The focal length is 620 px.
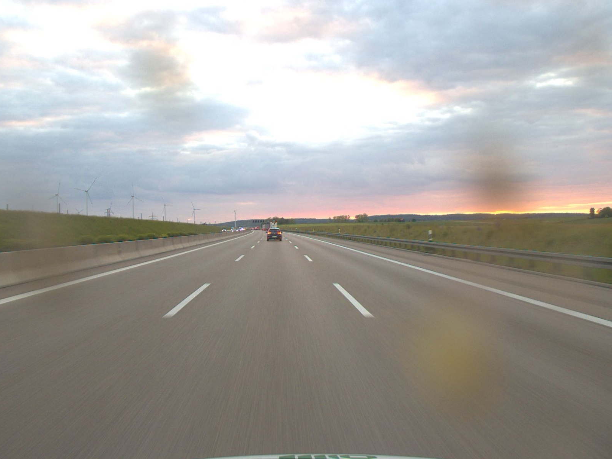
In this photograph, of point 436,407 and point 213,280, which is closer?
point 436,407

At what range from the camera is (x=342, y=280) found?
17400 mm

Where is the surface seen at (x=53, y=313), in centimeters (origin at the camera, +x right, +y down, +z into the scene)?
(-437, 139, 1062)

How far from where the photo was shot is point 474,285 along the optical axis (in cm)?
1634

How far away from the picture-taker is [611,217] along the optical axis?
77.1 feet

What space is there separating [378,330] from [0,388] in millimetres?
5162

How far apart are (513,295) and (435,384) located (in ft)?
28.0

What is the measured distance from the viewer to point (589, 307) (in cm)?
1184

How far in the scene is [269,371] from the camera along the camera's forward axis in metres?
6.53

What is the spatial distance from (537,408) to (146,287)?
11.8 m

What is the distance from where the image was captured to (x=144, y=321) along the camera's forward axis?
32.3 feet

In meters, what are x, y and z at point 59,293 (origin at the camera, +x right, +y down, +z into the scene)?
(-5.50, 1.37, 13.68)

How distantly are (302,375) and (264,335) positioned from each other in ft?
7.67

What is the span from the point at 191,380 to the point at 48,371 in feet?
5.16

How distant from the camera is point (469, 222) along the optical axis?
142 ft

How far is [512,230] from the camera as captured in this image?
1299 inches

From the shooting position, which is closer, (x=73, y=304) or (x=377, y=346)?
(x=377, y=346)

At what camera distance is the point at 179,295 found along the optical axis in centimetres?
1359

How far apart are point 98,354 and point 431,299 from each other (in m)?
7.81

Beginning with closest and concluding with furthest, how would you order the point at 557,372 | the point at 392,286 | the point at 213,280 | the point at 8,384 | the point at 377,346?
the point at 8,384, the point at 557,372, the point at 377,346, the point at 392,286, the point at 213,280

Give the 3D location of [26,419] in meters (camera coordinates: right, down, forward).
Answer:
(-2.23, 1.45, 4.90)

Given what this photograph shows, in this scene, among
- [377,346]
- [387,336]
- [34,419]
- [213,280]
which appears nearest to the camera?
[34,419]
